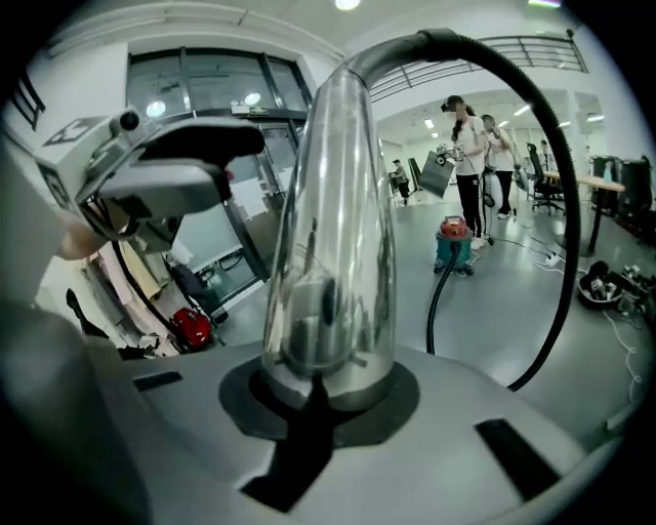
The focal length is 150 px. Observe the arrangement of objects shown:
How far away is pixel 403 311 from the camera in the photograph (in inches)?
41.29

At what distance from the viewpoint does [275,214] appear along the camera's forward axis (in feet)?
7.960

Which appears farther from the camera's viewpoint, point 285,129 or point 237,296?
point 285,129

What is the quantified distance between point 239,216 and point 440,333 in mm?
2518

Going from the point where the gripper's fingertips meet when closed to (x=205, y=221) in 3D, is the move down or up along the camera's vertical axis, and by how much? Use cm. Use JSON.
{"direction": "up", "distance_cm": 51.0}

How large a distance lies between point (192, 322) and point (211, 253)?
3.255ft

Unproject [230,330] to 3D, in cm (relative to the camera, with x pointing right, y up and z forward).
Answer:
(-103.3, -82.1, 145.9)

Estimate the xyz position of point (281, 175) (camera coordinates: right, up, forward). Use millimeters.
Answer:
(-734, 1384, 2449)

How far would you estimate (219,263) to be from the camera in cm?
191.0

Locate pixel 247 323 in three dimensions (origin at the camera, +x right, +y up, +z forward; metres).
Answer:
(-0.826, -0.729, 1.501)

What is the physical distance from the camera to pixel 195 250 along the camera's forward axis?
168.0 cm

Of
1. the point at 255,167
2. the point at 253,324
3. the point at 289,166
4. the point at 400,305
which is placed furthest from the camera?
the point at 289,166

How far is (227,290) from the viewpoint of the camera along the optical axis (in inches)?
78.08

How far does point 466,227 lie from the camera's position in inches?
40.71

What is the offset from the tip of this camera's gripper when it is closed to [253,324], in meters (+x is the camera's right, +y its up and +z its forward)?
(-0.728, -0.662, 1.357)

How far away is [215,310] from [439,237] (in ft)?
8.837

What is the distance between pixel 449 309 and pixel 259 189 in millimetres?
2700

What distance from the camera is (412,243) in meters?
1.928

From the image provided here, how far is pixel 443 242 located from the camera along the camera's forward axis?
1.155 metres

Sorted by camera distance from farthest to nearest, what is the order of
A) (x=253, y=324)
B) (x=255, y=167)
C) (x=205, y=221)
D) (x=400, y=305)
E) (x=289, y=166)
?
(x=289, y=166)
(x=255, y=167)
(x=205, y=221)
(x=253, y=324)
(x=400, y=305)

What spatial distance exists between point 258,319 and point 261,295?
49.1 centimetres

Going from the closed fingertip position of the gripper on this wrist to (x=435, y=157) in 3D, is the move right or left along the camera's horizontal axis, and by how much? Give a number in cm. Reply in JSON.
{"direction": "right", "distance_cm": 106.3}

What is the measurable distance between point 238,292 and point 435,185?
9.011ft

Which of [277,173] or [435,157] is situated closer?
[435,157]

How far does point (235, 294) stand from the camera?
201.3cm

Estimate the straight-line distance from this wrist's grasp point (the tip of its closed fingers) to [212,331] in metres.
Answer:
1.732

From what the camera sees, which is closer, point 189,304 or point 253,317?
point 189,304
